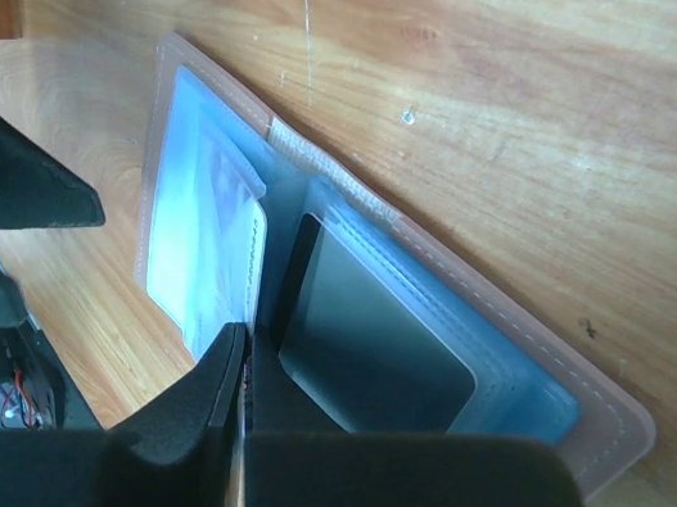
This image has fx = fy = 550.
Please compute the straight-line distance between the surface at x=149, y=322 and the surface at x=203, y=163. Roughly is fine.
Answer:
about 4 inches
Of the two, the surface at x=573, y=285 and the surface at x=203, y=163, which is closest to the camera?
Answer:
the surface at x=573, y=285
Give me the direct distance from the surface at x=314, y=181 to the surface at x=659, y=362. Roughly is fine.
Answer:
about 3 inches
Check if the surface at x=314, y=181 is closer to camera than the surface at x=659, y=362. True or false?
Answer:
false
